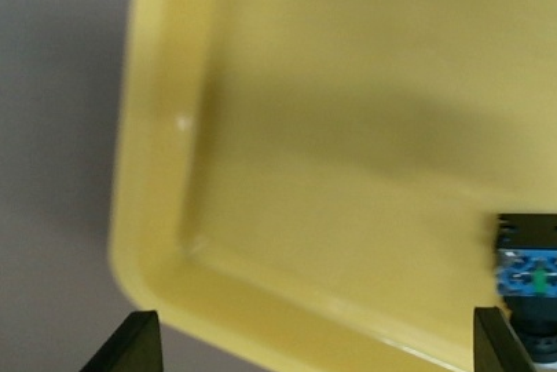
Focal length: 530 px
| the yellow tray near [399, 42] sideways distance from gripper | right 3.2cm |
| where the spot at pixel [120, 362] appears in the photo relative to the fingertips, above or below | below |
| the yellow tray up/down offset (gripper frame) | up 8.7cm |
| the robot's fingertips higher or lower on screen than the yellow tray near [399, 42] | lower |
